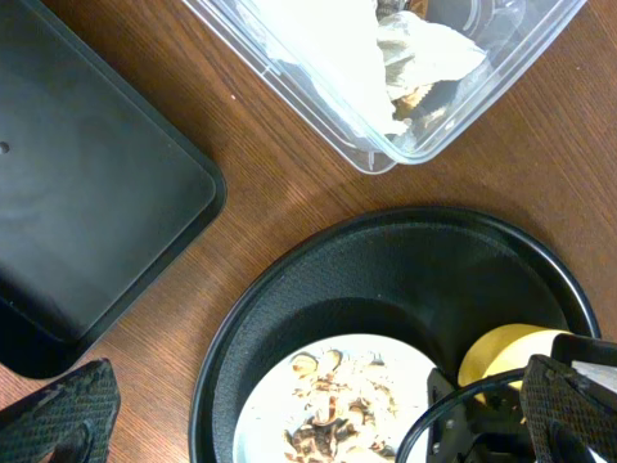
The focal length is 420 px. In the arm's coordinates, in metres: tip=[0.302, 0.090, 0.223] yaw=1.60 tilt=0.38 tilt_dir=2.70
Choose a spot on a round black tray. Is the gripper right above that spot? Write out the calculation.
Round black tray: pixel (420, 275)
Where the gripper would land: (269, 240)
Gap right in the picture: about 0.124 m
Gap up in the picture: about -0.032 m
Picture right, in the arm's axes = (cos(yaw), sin(yaw)) = (cos(1.60), sin(1.60)) = (-0.029, 1.000)
Picture up, in the arm's axes = (-sin(yaw), cos(yaw)) = (-1.000, -0.029)
Move = gap right * picture right + gap up * picture up = 0.124 * (-0.029, 1.000) + (-0.032) * (-1.000, -0.029) = (0.028, 0.125) m
Target = tip + move = (0.302, 0.090) + (0.028, 0.125) = (0.330, 0.215) m
Length of the move = sqrt(0.028^2 + 0.125^2) = 0.128 m
Lined up (within 0.02 m)? 0.128 >= 0.02, so no
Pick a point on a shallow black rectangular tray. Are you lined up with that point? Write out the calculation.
Shallow black rectangular tray: pixel (67, 190)
Where the gripper would land: (269, 240)
Gap right in the picture: about -0.141 m
Gap up in the picture: about 0.039 m
Picture right, in the arm's axes = (cos(yaw), sin(yaw)) = (cos(1.60), sin(1.60)) = (-0.029, 1.000)
Picture up, in the arm's axes = (-sin(yaw), cos(yaw)) = (-1.000, -0.029)
Move = gap right * picture right + gap up * picture up = -0.141 * (-0.029, 1.000) + 0.039 * (-1.000, -0.029) = (-0.035, -0.142) m
Target = tip + move = (0.302, 0.090) + (-0.035, -0.142) = (0.267, -0.052) m
Length of the move = sqrt((-0.035)^2 + (-0.142)^2) = 0.146 m
Lined up (within 0.02 m)? 0.146 >= 0.02, so no
